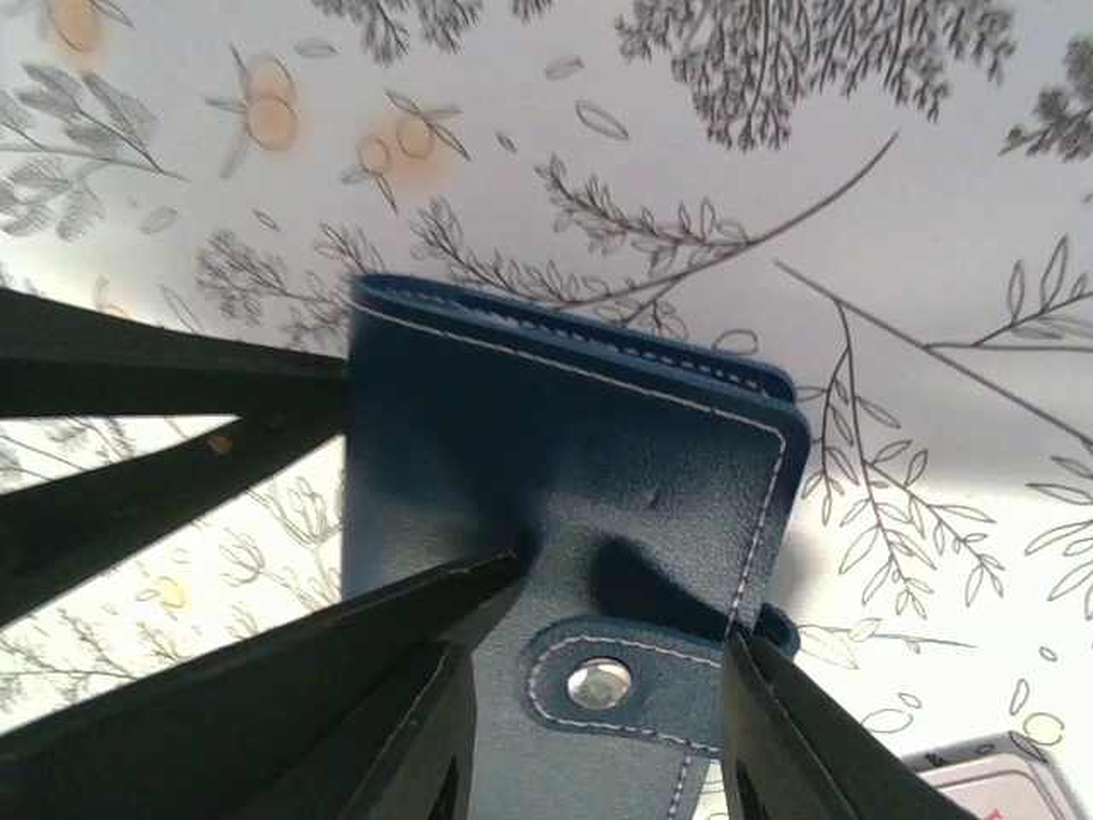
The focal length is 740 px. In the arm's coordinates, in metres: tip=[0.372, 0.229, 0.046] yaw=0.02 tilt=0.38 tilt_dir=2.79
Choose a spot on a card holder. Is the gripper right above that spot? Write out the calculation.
Card holder: pixel (559, 436)
Where the gripper would land: (652, 597)
Offset right in the picture ≈ -0.015 m
Offset up in the picture ≈ 0.024 m
Picture right, in the arm's axes = (cos(yaw), sin(yaw)) = (cos(0.02), sin(0.02)) = (1.000, 0.020)
Picture up, in the arm's axes = (-sin(yaw), cos(yaw)) = (-0.020, 1.000)
Move = offset right × picture right + offset up × picture up = -0.015 × (1.000, 0.020) + 0.024 × (-0.020, 1.000) = (-0.015, 0.024) m
Target = tip + move = (0.372, 0.229) + (-0.015, 0.024) = (0.357, 0.253) m
Distance to move = √((-0.015)² + 0.024²) = 0.028 m
Lined up (within 0.02 m)? 0.028 ≥ 0.02, so no
